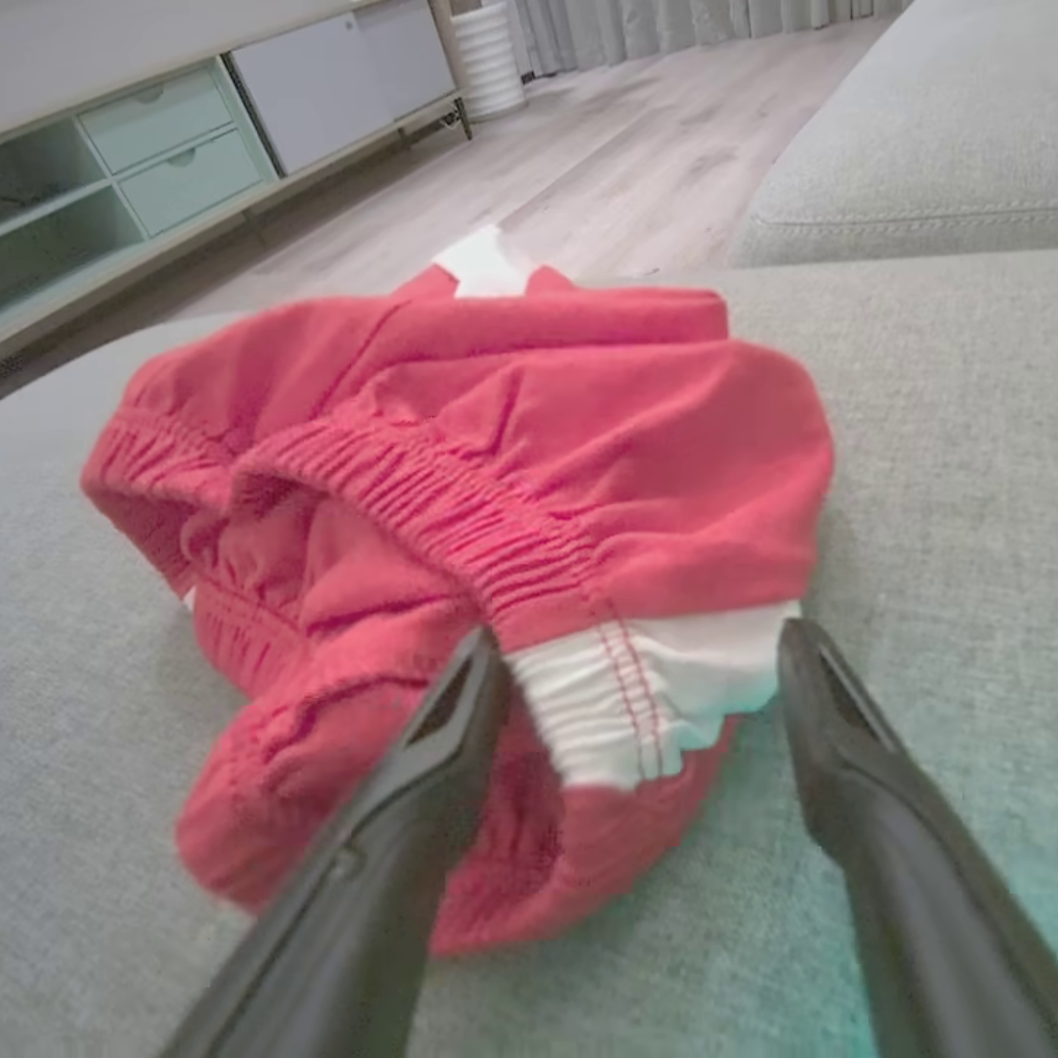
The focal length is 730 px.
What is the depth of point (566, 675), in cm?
9.8
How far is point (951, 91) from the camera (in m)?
0.477
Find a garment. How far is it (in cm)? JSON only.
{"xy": [415, 465], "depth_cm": 12.0}
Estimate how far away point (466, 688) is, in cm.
9.5
